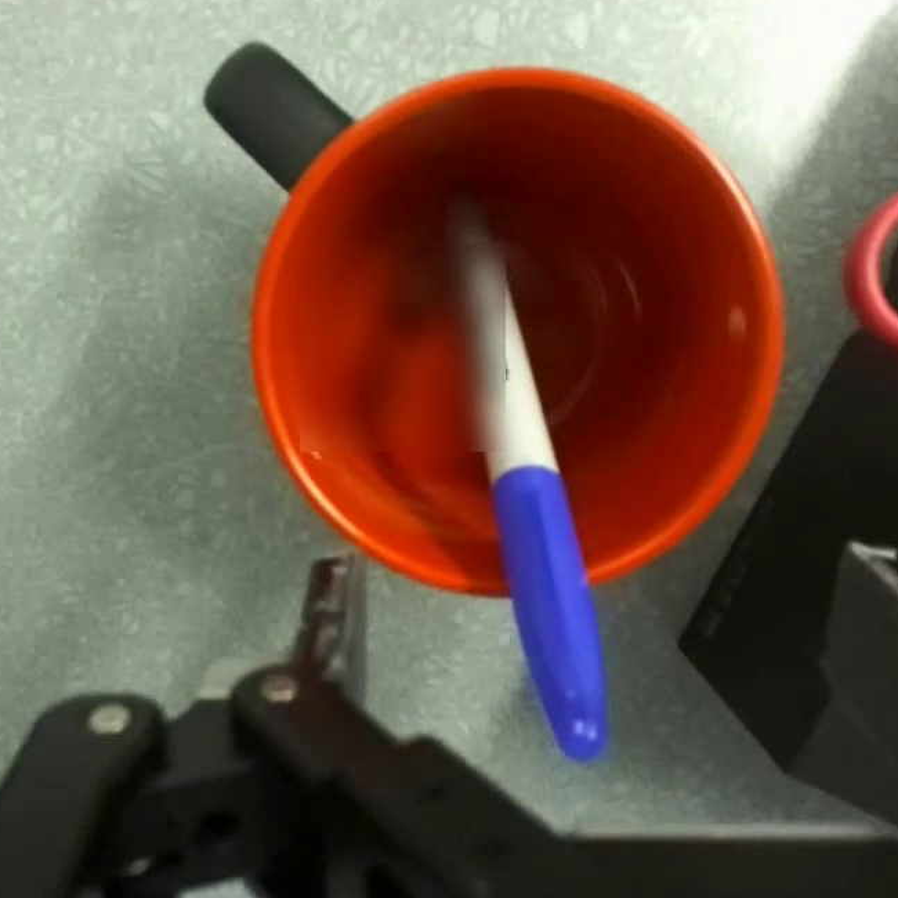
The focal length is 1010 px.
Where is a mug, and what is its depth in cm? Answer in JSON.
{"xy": [611, 201], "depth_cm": 20.2}
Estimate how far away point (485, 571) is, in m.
0.181
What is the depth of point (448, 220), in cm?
22.6
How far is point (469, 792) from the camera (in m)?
0.092
